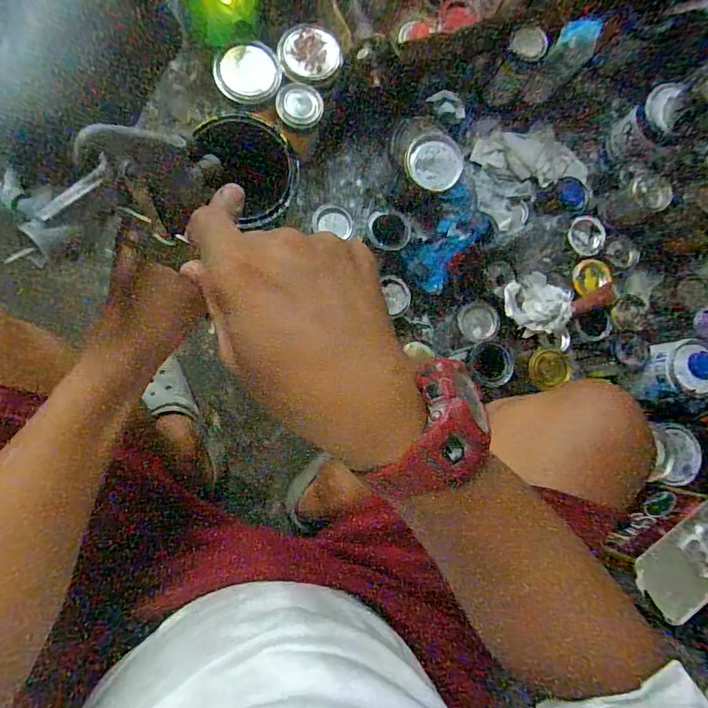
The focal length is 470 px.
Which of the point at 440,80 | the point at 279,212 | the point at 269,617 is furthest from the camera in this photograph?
the point at 440,80

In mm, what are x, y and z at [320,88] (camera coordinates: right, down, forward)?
(-55, -434, 771)

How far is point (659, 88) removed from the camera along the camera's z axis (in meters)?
0.827

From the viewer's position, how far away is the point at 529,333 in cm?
80.8

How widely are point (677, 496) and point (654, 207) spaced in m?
0.489

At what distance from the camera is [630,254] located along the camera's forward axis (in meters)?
0.864

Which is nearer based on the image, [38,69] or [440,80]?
[38,69]

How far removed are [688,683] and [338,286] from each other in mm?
284

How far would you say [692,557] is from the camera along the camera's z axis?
25.51 inches

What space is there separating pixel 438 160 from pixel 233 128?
32.4cm

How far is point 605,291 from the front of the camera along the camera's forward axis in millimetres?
851

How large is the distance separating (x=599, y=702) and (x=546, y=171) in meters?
0.871

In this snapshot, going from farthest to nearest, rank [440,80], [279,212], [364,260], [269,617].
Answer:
[440,80]
[279,212]
[269,617]
[364,260]

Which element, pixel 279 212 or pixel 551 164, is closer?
pixel 279 212

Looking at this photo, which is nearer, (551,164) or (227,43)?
(227,43)

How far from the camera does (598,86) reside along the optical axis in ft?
2.931

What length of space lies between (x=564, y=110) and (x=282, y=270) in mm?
930

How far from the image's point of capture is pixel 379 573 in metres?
0.421

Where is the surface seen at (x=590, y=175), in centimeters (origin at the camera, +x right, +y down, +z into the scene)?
(47.8, -36.1, 95.1)

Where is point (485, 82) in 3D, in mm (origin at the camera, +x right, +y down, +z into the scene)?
(240, -497, 862)

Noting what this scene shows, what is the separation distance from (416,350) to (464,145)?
41.9 centimetres

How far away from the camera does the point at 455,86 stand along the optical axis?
0.843 m

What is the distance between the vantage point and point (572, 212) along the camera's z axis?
863 mm
